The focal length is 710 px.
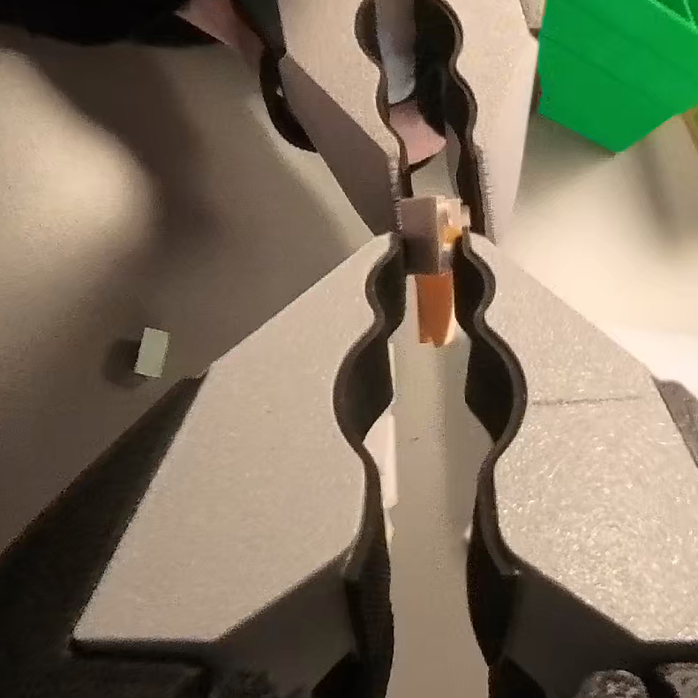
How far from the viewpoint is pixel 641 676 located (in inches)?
2.43

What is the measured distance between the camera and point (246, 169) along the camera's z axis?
310 millimetres

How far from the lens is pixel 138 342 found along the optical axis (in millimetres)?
254

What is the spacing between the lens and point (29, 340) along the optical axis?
23.8 centimetres

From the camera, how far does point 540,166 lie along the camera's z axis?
417 mm

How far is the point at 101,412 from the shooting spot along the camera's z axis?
0.783 ft

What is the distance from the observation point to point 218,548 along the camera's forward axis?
0.08 meters

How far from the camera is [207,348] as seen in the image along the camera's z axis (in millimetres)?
265

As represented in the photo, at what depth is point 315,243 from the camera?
31.0 cm
